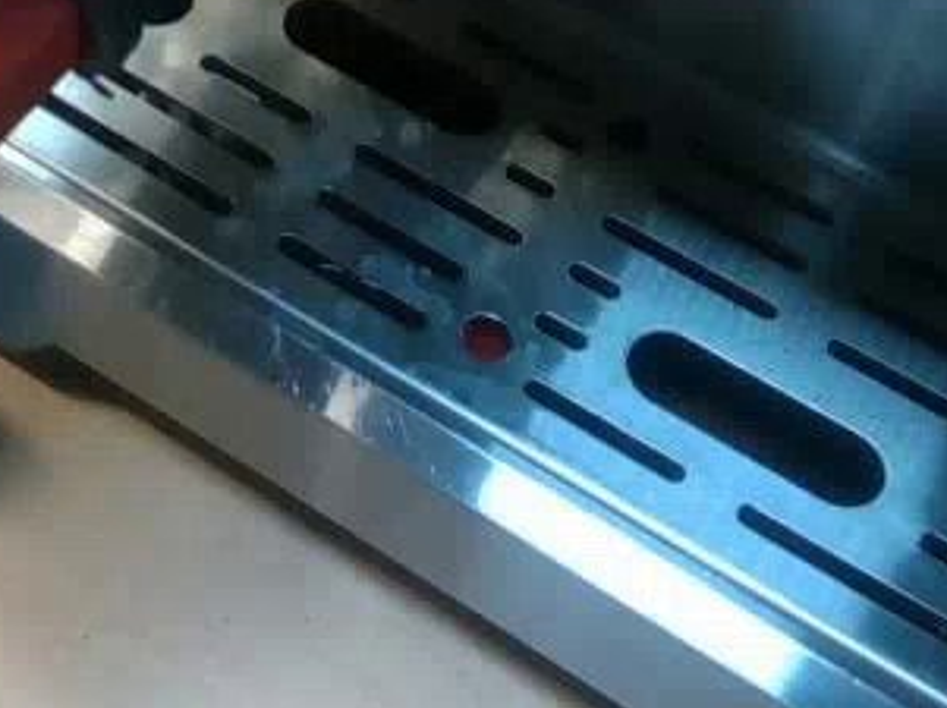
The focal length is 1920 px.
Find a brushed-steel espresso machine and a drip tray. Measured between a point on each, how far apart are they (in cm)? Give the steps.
Brushed-steel espresso machine: at (706, 171), depth ≈ 43.5 cm
Drip tray: at (608, 350), depth ≈ 40.0 cm
Difference across the image ≈ 4.5 cm
Depth difference = 43.5 − 40.0 = 3.5 cm
Straight-line distance = √(difference across the image² + depth difference²) = √(4.5² + 3.5²) = 5.7 cm
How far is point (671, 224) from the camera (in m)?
0.424
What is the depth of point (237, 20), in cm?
44.7
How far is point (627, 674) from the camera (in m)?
0.379
